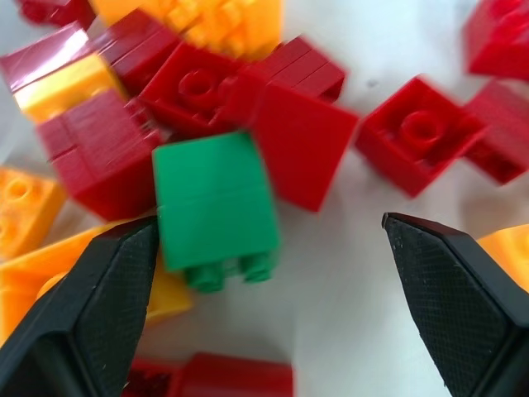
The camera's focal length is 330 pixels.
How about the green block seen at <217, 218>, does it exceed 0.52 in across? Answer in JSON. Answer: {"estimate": true}
